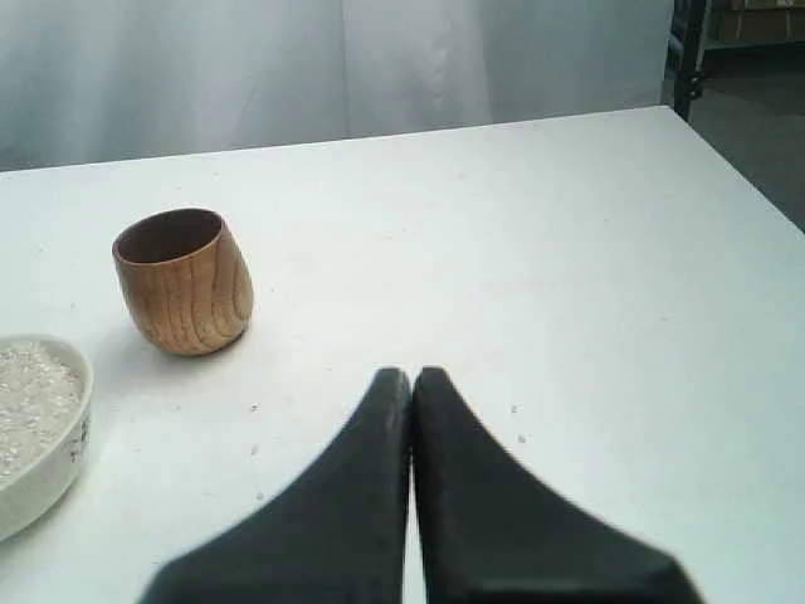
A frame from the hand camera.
Q: Roughly where is the wooden cup relative to the camera, in cm? Use x right, y down, z forward for the axes and give x, y, z.
A: -12.7, -0.1, 36.0
